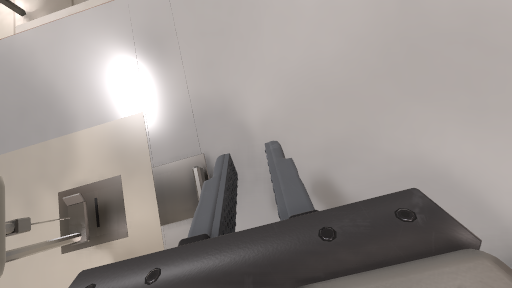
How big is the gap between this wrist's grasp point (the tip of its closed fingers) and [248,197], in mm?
52

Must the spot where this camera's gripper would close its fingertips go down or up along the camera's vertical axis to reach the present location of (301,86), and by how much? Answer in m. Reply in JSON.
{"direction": "up", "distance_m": 0.067}

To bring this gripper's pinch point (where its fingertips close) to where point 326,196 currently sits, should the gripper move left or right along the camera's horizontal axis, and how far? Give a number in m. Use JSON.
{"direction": "right", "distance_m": 0.066}

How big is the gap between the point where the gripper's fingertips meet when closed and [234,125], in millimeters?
60

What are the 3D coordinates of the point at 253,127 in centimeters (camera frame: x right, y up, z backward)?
(-0.2, 1.6, -19.9)

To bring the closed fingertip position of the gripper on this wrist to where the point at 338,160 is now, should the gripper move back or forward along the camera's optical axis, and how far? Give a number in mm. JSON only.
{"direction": "forward", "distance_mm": 32}

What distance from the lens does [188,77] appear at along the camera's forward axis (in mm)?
217

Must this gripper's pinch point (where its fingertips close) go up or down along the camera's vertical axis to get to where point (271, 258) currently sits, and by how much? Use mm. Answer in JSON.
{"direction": "down", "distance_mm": 18}

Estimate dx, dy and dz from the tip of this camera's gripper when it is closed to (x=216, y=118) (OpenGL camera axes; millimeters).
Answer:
(-35, 37, -53)

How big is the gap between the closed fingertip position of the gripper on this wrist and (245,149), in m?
0.045

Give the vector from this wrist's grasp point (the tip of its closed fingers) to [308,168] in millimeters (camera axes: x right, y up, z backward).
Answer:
(51, -11, -34)

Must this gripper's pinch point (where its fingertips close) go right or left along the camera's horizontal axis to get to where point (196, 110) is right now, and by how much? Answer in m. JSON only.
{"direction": "left", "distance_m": 0.057}

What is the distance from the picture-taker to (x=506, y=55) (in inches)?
7.22

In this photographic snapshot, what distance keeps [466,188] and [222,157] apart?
19.9 centimetres

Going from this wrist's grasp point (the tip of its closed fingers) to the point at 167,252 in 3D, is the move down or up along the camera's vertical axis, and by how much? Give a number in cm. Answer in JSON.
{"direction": "down", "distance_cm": 2.3}

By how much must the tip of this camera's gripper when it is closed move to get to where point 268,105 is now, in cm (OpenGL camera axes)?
(1.6, 4.9, -4.9)

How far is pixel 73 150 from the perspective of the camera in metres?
0.217

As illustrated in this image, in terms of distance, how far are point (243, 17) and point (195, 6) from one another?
0.059 m

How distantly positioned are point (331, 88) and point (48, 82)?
314 mm

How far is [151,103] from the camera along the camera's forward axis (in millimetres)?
217
